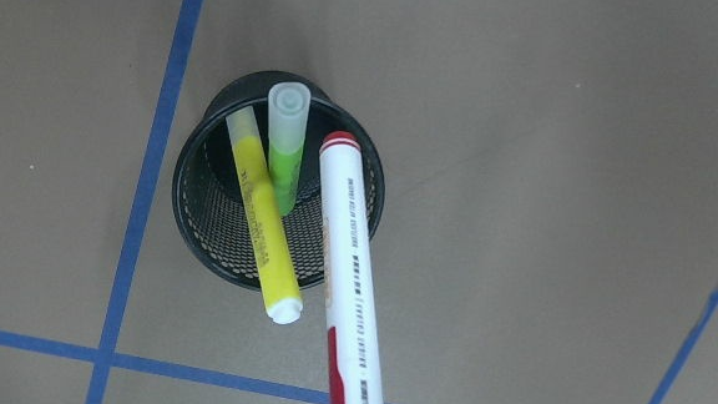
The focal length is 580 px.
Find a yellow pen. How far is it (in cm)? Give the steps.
Location: (267, 236)
Endpoints: (246, 220), (278, 212)
Size in pixels = √((278 - 246)² + (220 - 212)²) = 33 px
Physical size ≈ 1.3 cm
Distance = focal length · physical size / size in pixels = 580 · 1.3 / 33 = 22.8 cm
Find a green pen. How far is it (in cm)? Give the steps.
Location: (289, 99)
Endpoints: (269, 149), (302, 149)
Size in pixels = 302 - 269 = 33 px
Physical size ≈ 1.3 cm
Distance = focal length · physical size / size in pixels = 580 · 1.3 / 33 = 22.8 cm
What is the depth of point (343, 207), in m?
0.190
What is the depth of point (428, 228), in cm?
36.1
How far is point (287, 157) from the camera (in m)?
0.241
